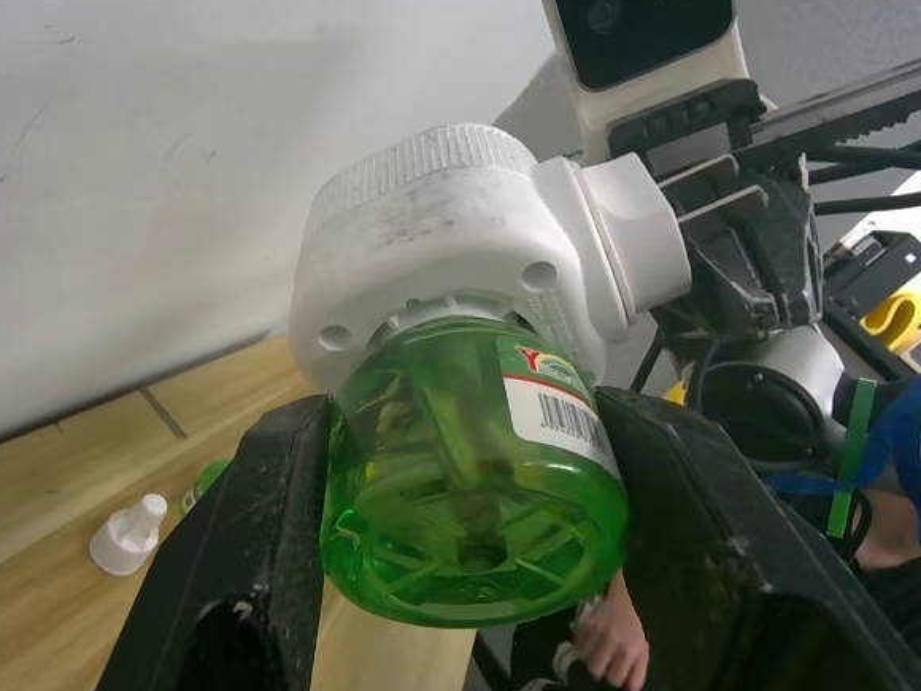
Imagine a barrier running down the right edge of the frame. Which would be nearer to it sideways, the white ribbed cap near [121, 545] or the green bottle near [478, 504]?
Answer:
the green bottle
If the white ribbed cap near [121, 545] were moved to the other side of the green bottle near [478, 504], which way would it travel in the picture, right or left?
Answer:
right
